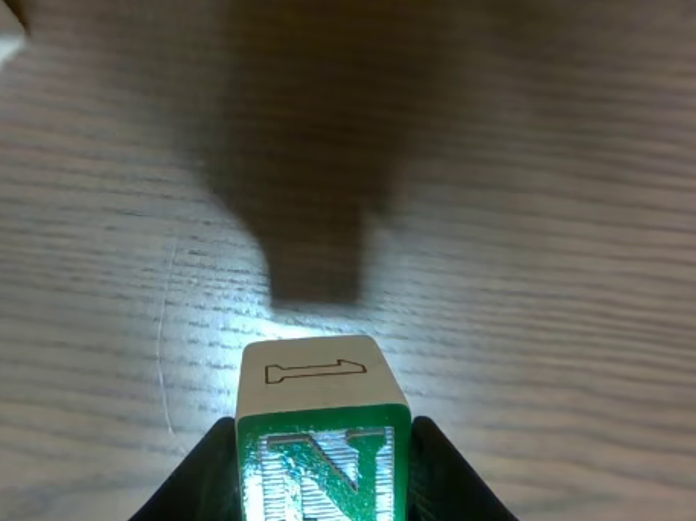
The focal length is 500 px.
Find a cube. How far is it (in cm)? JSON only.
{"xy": [322, 409], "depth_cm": 8.0}
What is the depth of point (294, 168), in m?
0.12
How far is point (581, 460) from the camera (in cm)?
15.9
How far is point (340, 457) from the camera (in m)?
0.08
